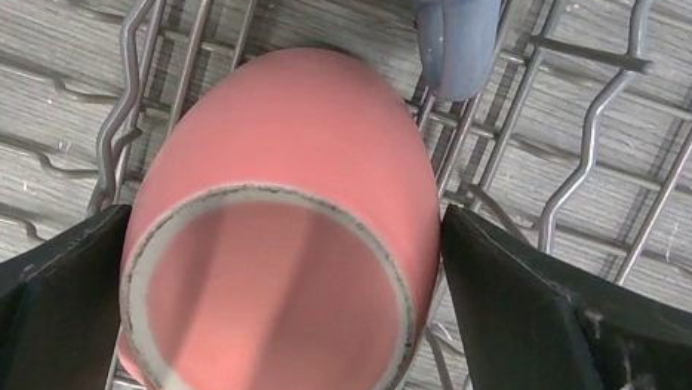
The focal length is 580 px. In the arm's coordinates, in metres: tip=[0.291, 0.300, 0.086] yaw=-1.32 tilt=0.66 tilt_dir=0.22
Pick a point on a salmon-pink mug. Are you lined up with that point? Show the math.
Salmon-pink mug: at (282, 251)
Where the gripper would land, going straight down: (287, 220)
Gap right in the picture ≈ -0.001 m
Gap up in the picture ≈ 0.008 m (measured parallel to the ground, though from here the point appears below the landing spot)
Picture right, in the arm's axes = (cos(yaw), sin(yaw)) = (cos(-1.32), sin(-1.32)) = (0.248, -0.969)
Picture up, in the arm's axes = (-sin(yaw), cos(yaw)) = (0.969, 0.248)
Move = gap right · picture right + gap up · picture up = -0.001 · (0.248, -0.969) + 0.008 · (0.969, 0.248) = (0.008, 0.003) m
New position = tip + move = (0.291, 0.300) + (0.008, 0.003) = (0.299, 0.303) m
Length of the move = √(0.008² + 0.003²) = 0.009 m
Lined up (within 0.02 m)? 0.009 < 0.02, so yes
